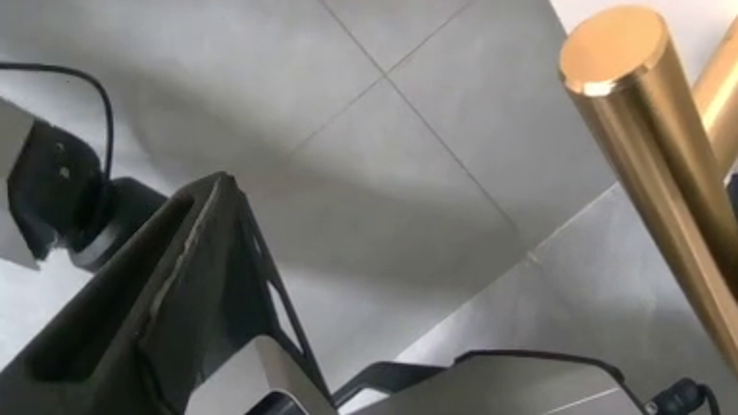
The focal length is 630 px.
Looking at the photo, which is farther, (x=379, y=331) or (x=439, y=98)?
(x=379, y=331)

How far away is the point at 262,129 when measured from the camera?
662 millimetres

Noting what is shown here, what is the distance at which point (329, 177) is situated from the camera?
28.27 inches

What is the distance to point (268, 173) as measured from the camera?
70.0 cm

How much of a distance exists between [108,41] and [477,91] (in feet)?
1.182

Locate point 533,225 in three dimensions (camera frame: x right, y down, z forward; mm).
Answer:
(223, 24, 832)

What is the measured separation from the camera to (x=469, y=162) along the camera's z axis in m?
0.739

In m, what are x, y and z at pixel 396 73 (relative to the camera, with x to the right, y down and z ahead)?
(0.030, -0.137, 0.646)

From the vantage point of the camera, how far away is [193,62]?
60.6 cm

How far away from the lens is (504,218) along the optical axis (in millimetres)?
810

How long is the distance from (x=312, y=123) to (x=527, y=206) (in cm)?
31.1

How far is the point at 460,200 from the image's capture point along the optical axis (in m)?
0.776

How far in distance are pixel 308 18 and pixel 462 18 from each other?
0.495 feet

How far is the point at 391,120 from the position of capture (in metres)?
0.680

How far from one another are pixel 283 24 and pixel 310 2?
0.105 ft

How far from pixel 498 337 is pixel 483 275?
88mm

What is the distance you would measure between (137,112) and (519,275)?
531 millimetres

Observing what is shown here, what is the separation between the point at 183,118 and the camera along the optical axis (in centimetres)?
64.3

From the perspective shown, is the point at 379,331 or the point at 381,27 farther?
the point at 379,331

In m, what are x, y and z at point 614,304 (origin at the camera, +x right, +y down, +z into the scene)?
(0.309, 0.122, 0.762)
